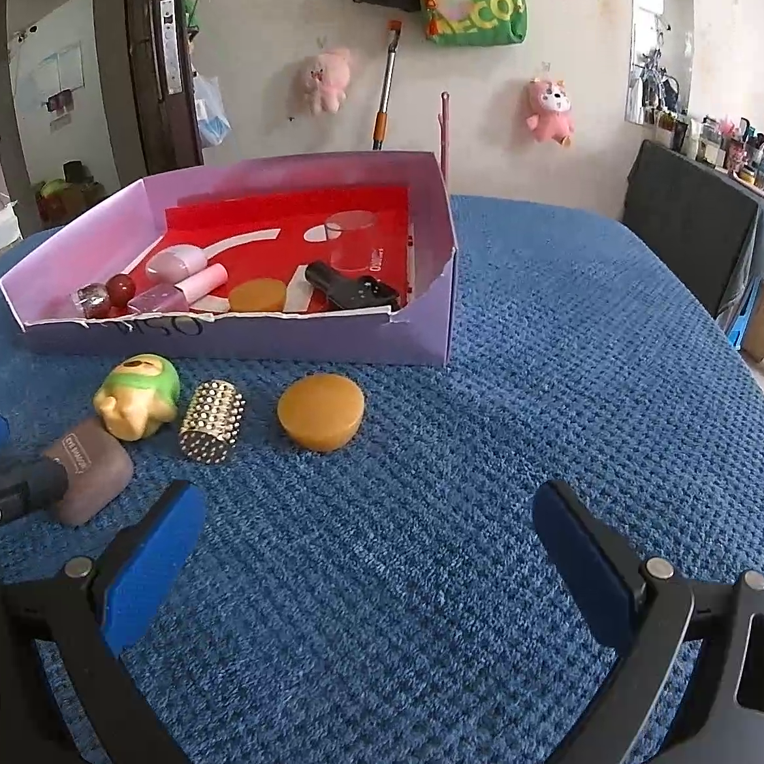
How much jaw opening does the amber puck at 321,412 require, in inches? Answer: 1.5 inches
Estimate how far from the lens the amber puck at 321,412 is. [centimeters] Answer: 16.7 centimeters
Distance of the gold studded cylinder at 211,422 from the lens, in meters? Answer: 0.157 meters
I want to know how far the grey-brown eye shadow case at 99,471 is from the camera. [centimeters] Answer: 14.2 centimeters
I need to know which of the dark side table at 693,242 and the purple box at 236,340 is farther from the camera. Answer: the dark side table
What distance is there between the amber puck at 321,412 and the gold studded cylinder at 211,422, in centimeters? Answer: 4.7 centimeters
